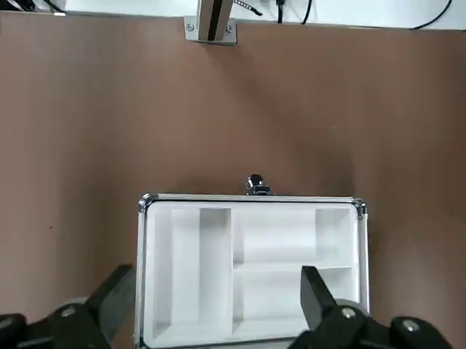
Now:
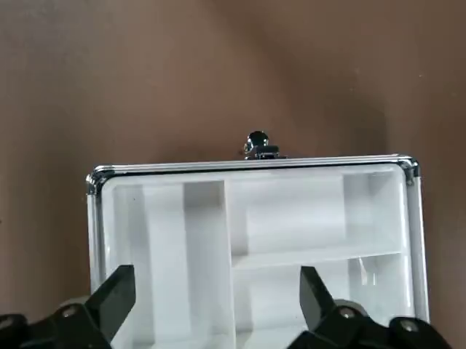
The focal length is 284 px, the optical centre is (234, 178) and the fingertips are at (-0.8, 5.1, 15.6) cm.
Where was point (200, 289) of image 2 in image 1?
[207, 286]
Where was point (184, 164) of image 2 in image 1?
[206, 196]
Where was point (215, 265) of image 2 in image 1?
[219, 269]
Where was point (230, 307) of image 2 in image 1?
[230, 301]
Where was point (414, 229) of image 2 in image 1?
[362, 251]
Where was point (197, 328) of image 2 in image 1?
[203, 316]
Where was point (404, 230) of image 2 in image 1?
[355, 251]
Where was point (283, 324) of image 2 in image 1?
[266, 317]
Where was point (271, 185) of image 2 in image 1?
[264, 213]
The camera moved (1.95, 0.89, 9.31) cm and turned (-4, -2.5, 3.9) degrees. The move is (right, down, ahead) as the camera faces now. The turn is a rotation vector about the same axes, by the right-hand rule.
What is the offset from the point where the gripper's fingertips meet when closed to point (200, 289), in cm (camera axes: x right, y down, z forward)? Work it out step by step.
Match in image 1: (207, 286)
Lens distortion: small
Without the rotation = (207, 286) rotated by (4, 2.5, -3.9) degrees = (226, 265)
Shift in x = 226 - 200 = 26 px
Pixels from centre = 226 - 234 = -8 px
Depth = (focal length × move right - pixels from centre × move ahead) / shift = (284 × 1.95 - (-8) × 9.31) / 26 = (553.8 - (-74.48)) / 26 = 628.28 / 26 = 24.2 cm
Right of the camera = (x - centre x) × depth / focal length = (200 - 234) × 24.2 / 284 = -2.9 cm
Down from the camera = (y - centre y) × depth / focal length = (289 - 178) × 24.2 / 284 = 9.5 cm
From the fingertips = (right, down, depth) - fingertips = (-2.9, 9.5, 24.2) - (-0.8, 5.1, 15.6) = (-2.1, 4.4, 8.6) cm
Between the fingers? no
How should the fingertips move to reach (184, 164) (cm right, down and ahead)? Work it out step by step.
Match in image 1: (206, 196)
Lens distortion: small
Without the rotation = (206, 196) rotated by (4, 2.5, -3.9) degrees = (219, 178)
Shift in x = 219 - 184 = 35 px
Pixels from centre = 219 - 234 = -15 px
Depth = (focal length × move right - pixels from centre × move ahead) / shift = (284 × 1.95 - (-15) × 9.31) / 35 = (553.8 - (-139.65)) / 35 = 693.45 / 35 = 19.8 cm
Right of the camera = (x - centre x) × depth / focal length = (184 - 234) × 19.8 / 284 = -3.5 cm
Down from the camera = (y - centre y) × depth / focal length = (164 - 178) × 19.8 / 284 = -1.0 cm
From the fingertips = (right, down, depth) - fingertips = (-3.5, -1.0, 19.8) - (-0.8, 5.1, 15.6) = (-2.7, -6.1, 4.2) cm
Between the fingers? no
